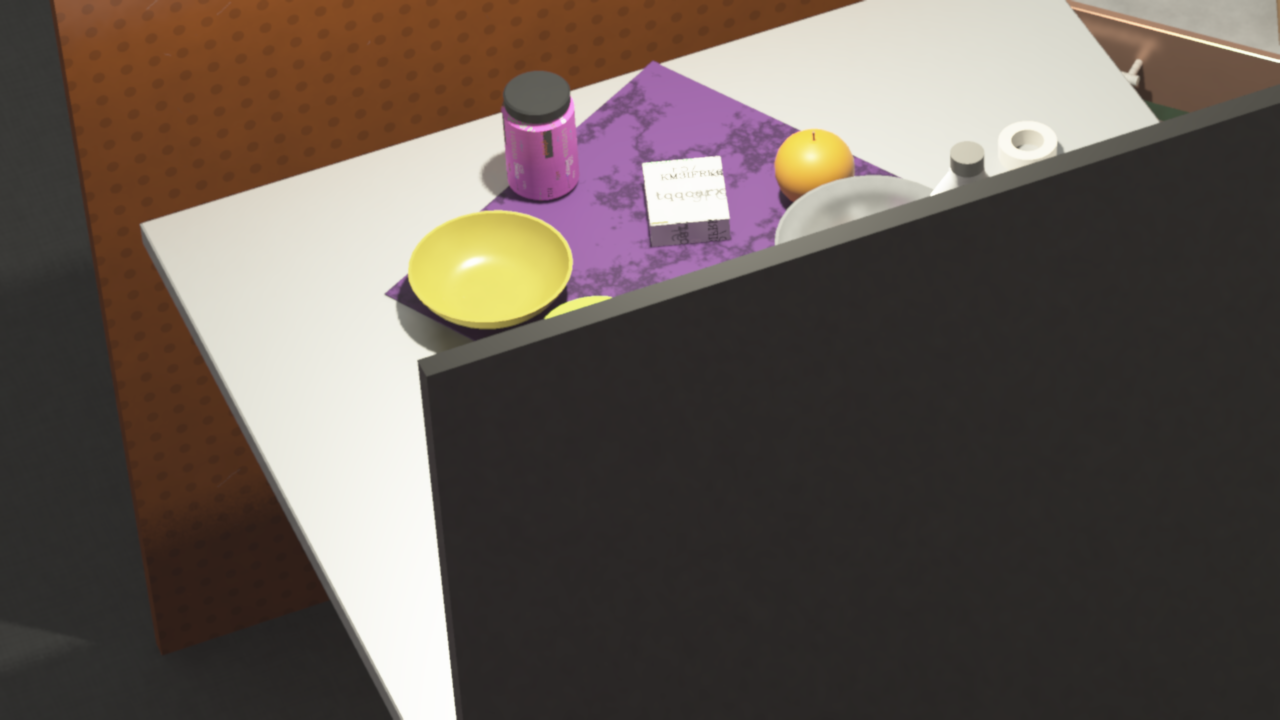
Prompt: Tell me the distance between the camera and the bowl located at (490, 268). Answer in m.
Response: 4.73 m or so.

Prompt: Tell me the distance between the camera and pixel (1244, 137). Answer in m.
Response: 3.95 m or so.

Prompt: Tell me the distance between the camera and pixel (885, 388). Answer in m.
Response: 3.97 m or so.

